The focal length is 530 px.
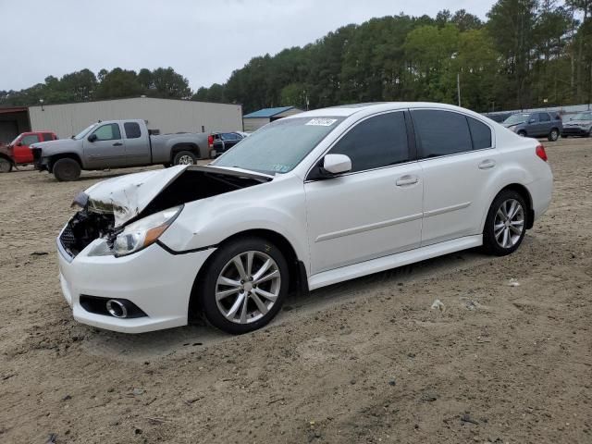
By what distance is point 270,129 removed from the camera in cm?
514

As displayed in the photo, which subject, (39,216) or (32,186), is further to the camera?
(32,186)

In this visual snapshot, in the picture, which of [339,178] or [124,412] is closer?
[124,412]

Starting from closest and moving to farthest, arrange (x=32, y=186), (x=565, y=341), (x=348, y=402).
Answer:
(x=348, y=402)
(x=565, y=341)
(x=32, y=186)

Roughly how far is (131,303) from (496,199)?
3663 mm

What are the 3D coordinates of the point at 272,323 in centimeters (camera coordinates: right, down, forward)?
(-18, 77, 400)

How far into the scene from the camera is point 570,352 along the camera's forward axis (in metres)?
3.31

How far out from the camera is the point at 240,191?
3.83 metres

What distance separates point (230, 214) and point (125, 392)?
1.33m

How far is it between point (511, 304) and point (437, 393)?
1585mm

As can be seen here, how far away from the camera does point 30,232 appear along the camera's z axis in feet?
27.0

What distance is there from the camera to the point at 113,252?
11.6ft

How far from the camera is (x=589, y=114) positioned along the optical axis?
29047 millimetres

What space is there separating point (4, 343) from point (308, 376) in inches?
92.2

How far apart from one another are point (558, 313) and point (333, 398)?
2.07m

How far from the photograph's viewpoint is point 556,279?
15.4 feet

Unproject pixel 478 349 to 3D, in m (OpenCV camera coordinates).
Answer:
(1.18, 0.82, 3.40)

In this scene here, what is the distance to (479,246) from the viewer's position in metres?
5.48

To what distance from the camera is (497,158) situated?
5.24m

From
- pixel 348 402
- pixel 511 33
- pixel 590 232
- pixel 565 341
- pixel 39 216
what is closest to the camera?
pixel 348 402

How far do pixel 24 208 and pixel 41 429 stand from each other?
30.8 ft

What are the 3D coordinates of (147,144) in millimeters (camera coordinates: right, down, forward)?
(-4876, -2537, 17250)

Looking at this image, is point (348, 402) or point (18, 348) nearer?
point (348, 402)
